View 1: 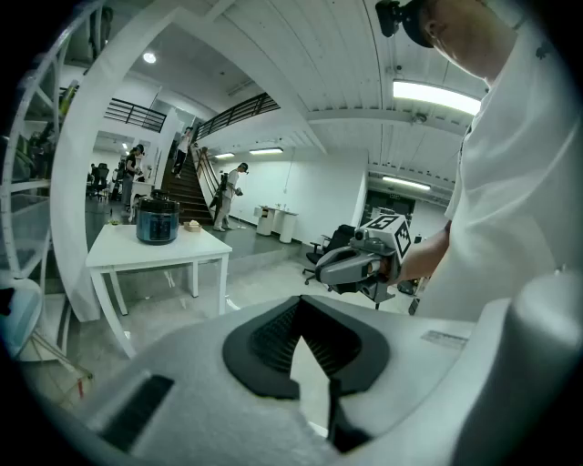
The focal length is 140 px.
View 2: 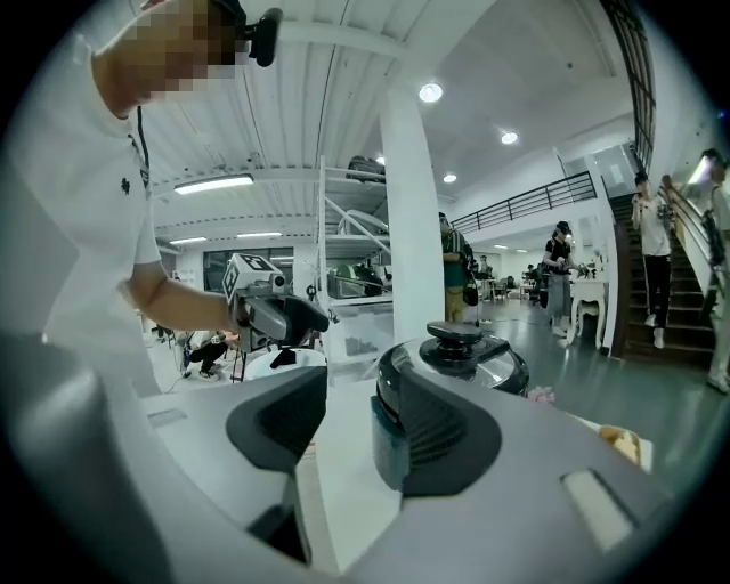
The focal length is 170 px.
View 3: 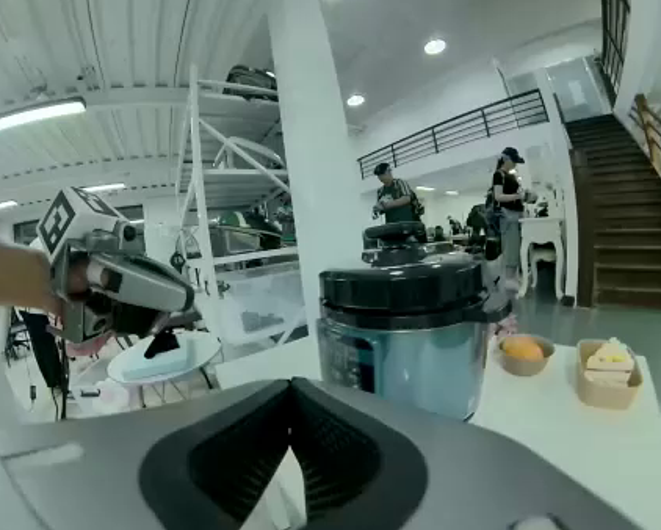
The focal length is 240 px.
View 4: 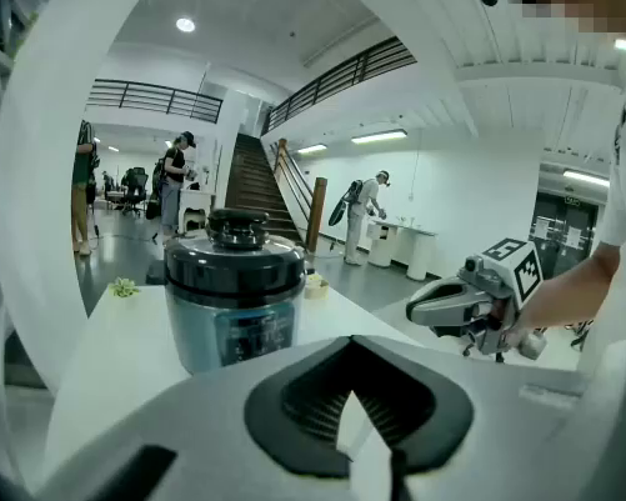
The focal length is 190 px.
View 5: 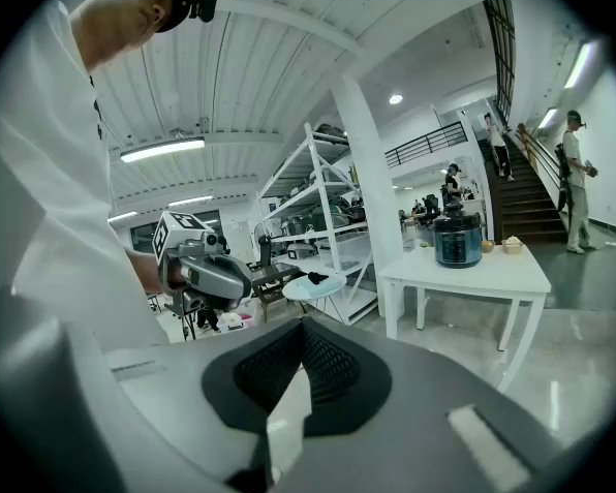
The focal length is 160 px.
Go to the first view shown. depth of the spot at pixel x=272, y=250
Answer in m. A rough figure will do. Around 2.6 metres.
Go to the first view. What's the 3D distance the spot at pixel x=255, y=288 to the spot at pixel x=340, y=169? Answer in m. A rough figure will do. Around 3.0 metres.
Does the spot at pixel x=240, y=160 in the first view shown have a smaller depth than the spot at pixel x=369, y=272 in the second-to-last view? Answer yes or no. No.
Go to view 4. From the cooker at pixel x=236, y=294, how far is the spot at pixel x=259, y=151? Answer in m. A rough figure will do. Around 5.9 metres.
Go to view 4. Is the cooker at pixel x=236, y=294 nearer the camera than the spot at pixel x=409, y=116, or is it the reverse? The cooker at pixel x=236, y=294.
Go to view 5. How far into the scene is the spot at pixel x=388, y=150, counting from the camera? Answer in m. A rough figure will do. Around 6.2 metres.
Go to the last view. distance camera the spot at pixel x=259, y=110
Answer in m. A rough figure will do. Around 1.8 metres.
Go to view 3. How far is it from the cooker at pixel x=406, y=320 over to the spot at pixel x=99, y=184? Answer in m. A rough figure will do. Around 5.5 metres.
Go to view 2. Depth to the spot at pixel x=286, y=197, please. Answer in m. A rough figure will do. Around 3.1 metres.
